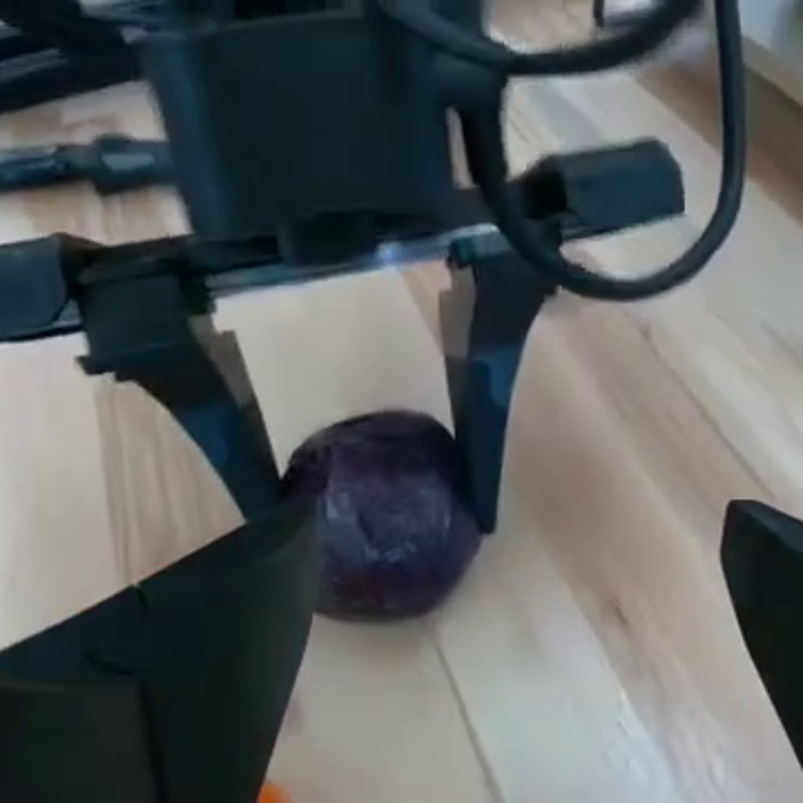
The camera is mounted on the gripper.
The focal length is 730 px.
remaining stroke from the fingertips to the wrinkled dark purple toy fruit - 3.0 inches.
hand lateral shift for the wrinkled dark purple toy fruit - 1.2 inches to the left.
